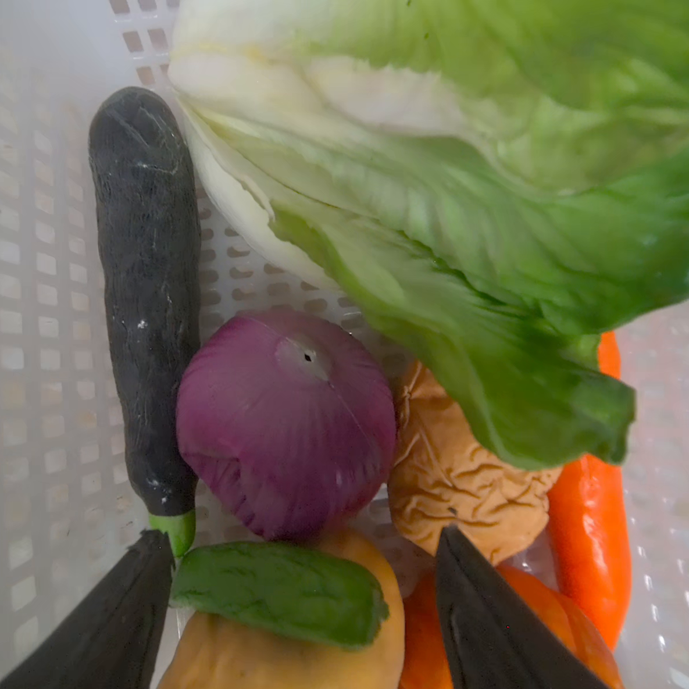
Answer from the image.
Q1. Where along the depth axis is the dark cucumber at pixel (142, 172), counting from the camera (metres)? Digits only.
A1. 0.141

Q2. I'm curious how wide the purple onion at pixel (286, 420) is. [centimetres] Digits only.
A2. 6.4

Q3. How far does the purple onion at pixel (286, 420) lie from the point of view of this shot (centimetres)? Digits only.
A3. 11.4

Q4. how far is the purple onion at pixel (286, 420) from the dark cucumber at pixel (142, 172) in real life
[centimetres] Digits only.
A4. 9.8

